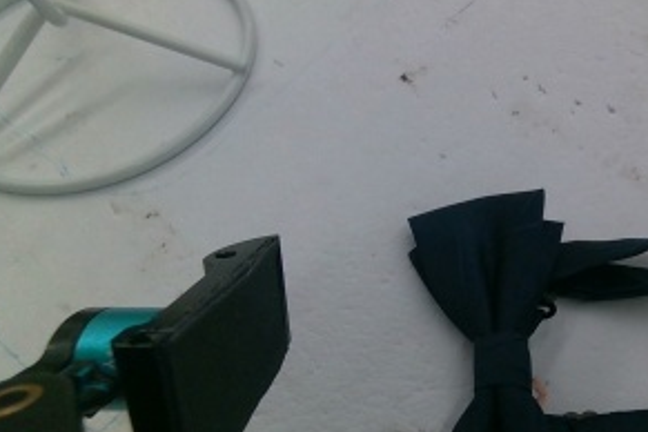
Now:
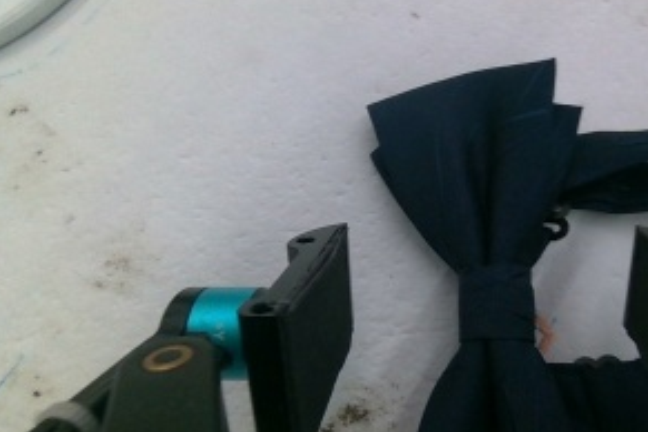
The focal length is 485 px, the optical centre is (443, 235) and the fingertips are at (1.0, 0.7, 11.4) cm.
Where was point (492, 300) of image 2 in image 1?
[499, 357]
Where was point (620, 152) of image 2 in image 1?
[591, 255]
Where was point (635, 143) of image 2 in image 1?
[602, 249]
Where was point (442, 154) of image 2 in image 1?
[462, 254]
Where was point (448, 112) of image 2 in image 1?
[467, 224]
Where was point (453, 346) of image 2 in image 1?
[468, 400]
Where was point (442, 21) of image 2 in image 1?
[462, 160]
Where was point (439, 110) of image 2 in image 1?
[461, 222]
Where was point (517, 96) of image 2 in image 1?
[517, 214]
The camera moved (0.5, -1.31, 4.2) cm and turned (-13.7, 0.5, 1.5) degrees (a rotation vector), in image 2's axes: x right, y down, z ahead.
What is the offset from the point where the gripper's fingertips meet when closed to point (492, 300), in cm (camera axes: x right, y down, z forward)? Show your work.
In image 1: (499, 357)
Lens distortion: small
With the camera's turn undone = (499, 357) rotated by (13.7, -0.5, -1.5) degrees = (495, 237)
Parallax in y = 237 - 300 = -63 px
Pixels from centre = 237 - 235 = 2 px
Depth = (focal length * move down - pixels from centre * move ahead) / parallax = (485 * (-1.31) - 2 * 4.2) / (-63) = (-635.35 - 8.4) / (-63) = -643.75 / (-63) = 10.2 cm
Right of the camera = (x - centre x) * depth / focal length = (492 - 443) * 10.2 / 485 = 1.0 cm
Down from the camera = (y - centre y) * depth / focal length = (300 - 235) * 10.2 / 485 = 1.4 cm
Offset = (right, down, depth) - fingertips = (1.0, 1.4, 10.2) - (1.0, 0.7, 11.4) = (0.0, 0.7, -1.2) cm
Would the fingertips close on that exact spot? yes
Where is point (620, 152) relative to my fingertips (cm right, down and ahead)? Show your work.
In image 1: (591, 255)
Lens distortion: small
With the camera's turn undone = (591, 255) rotated by (13.7, -0.5, -1.5) degrees = (588, 134)
Parallax in x = 588 - 620 = -32 px
Pixels from centre = 588 - 443 = 145 px
Depth = (focal length * move right - pixels from centre * move ahead) / parallax = (485 * 0.5 - 145 * 4.2) / (-32) = (242.5 - 609) / (-32) = -366.5 / (-32) = 11.5 cm
Right of the camera = (x - centre x) * depth / focal length = (620 - 443) * 11.5 / 485 = 4.2 cm
Down from the camera = (y - centre y) * depth / focal length = (152 - 235) * 11.5 / 485 = -2.0 cm
Offset = (right, down, depth) - fingertips = (4.2, -2.0, 11.5) - (1.0, 0.7, 11.4) = (3.2, -2.7, 0.1) cm
Would the fingertips close on that exact spot? no
